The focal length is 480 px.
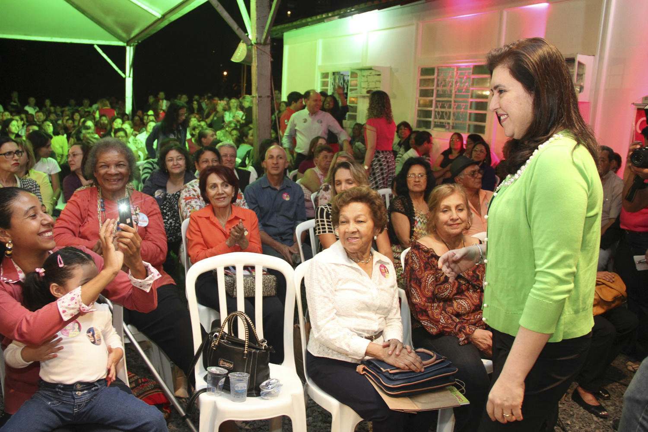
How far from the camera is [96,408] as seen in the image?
5.88 feet

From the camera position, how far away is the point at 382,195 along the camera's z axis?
4516 millimetres

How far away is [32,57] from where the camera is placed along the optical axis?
669 inches

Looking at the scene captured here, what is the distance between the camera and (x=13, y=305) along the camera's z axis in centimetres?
180

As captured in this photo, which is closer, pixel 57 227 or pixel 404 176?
pixel 57 227

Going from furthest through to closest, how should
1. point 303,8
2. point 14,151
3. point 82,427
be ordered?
point 303,8
point 14,151
point 82,427

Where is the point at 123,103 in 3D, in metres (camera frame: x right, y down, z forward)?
(-6.09, -3.40, 14.48)

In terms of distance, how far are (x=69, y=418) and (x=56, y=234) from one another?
1.29 metres

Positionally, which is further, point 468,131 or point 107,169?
point 468,131

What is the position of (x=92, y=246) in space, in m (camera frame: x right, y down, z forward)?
(-1.34, 0.18, 2.76)

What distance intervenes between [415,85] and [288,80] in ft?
18.5

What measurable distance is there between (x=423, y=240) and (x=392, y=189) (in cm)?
129

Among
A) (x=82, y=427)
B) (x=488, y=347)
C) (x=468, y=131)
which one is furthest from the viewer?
(x=468, y=131)

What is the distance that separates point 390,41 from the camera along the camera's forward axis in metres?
9.36

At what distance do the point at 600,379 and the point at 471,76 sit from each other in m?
5.79

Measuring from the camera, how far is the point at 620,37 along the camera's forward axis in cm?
553

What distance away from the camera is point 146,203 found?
9.82 ft

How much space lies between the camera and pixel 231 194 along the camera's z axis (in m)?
3.28

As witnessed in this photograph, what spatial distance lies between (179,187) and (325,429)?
7.71 ft

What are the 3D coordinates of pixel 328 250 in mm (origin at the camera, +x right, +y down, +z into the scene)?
(23, 173, 2373)

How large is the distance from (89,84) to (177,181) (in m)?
17.0

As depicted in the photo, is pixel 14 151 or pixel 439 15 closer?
pixel 14 151

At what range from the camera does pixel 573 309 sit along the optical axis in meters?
1.23
